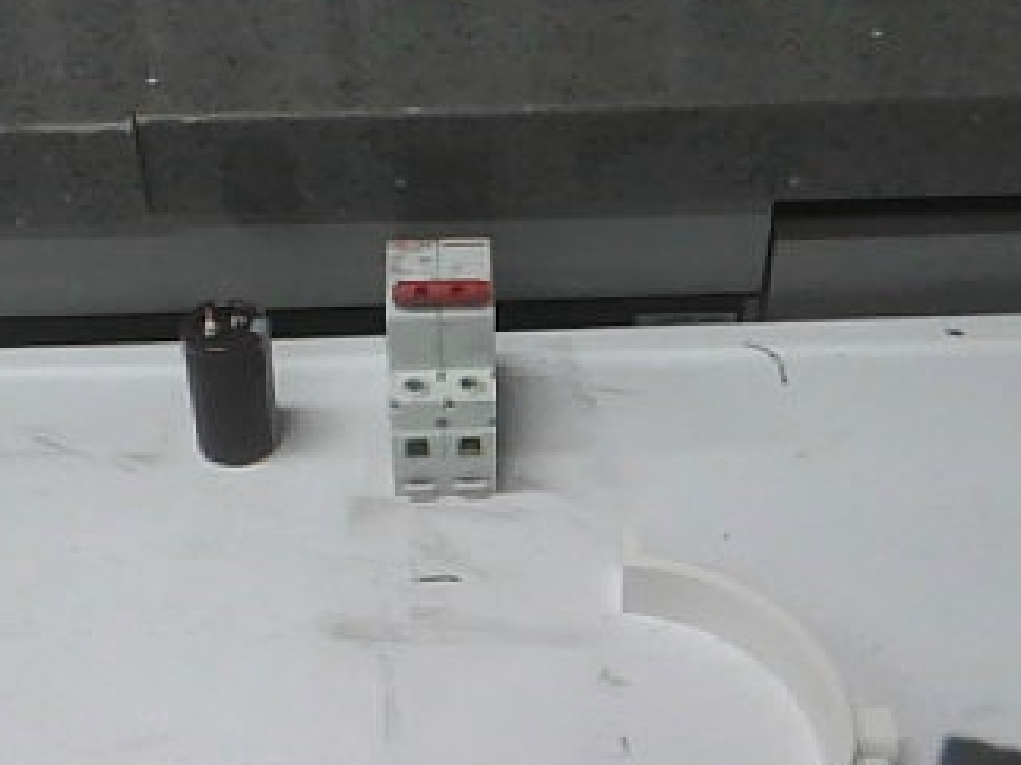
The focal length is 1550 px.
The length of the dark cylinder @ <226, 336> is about 2.2 inches.
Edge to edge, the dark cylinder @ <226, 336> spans 1.0 inches.
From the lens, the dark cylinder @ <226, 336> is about 20.1 inches away.
